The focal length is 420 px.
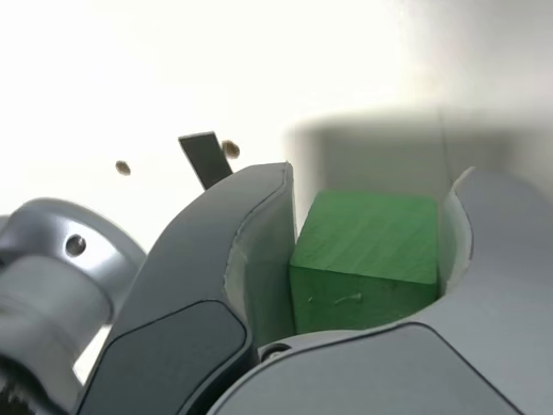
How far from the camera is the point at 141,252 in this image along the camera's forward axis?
250 mm

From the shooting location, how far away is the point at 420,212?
0.125 m

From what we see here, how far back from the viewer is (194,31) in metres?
0.153

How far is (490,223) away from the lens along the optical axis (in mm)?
78

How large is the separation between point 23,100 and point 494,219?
0.697 feet

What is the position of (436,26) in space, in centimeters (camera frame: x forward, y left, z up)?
(12.7, -5.0, 5.6)

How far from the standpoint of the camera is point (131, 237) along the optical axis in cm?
24.7

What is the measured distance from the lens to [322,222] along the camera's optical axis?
12.8 centimetres

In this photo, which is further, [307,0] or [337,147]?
[337,147]

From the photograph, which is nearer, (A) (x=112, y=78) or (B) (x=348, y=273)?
(B) (x=348, y=273)

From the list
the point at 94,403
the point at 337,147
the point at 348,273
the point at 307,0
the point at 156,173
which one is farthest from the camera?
the point at 156,173

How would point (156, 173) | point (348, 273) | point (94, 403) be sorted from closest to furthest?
point (94, 403) < point (348, 273) < point (156, 173)

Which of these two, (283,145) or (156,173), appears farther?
(156,173)

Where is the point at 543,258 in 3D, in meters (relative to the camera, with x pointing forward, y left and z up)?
(0.069, -0.046, -0.009)

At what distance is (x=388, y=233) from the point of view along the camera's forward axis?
0.121 meters

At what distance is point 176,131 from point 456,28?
11.9cm

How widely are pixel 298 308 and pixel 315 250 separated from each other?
19 millimetres

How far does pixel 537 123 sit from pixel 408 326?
0.110 m

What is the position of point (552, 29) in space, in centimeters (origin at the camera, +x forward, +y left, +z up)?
(11.7, -8.1, 5.2)

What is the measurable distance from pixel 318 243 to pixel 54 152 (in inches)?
6.53

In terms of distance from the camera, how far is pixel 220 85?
6.47 inches

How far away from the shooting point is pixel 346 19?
134 mm

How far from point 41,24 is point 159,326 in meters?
0.158
